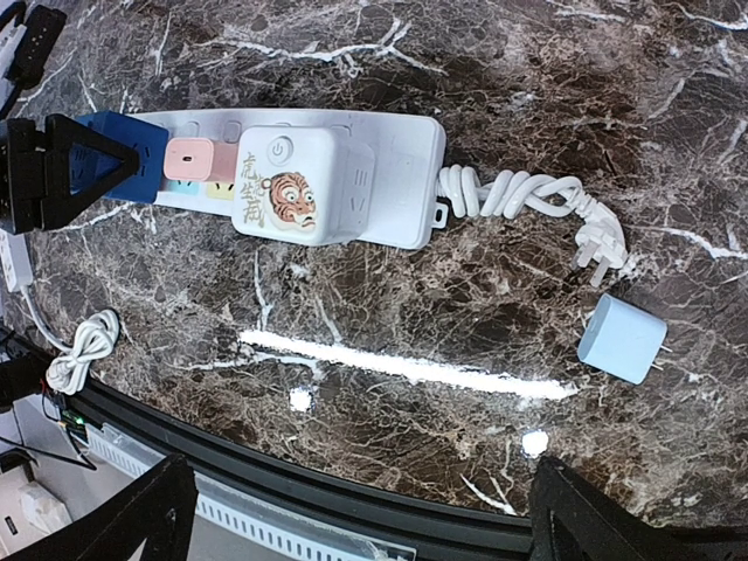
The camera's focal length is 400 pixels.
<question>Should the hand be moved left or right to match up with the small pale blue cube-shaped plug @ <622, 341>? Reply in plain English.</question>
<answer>Right, as far as I can tell.</answer>
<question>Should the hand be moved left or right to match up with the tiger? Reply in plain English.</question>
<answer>Left, as far as I can tell.</answer>
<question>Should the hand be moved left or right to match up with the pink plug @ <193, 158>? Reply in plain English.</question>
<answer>Left, as far as I can tell.</answer>
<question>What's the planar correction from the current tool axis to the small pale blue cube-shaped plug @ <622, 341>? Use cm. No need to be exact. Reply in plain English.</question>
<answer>Go 15 centimetres to the right and 3 centimetres down.</answer>
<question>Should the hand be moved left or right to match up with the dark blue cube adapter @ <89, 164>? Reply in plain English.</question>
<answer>Left, as far as I can tell.</answer>
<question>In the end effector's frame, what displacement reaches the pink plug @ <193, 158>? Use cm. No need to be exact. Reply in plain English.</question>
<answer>The TCP reaches the pink plug @ <193, 158> after a tool-frame translation of 11 centimetres to the left, 6 centimetres up and 17 centimetres forward.</answer>
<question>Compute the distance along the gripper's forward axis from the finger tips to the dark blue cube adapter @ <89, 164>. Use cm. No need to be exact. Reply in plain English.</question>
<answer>About 17 centimetres.</answer>
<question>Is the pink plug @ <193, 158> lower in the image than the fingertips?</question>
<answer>No.</answer>
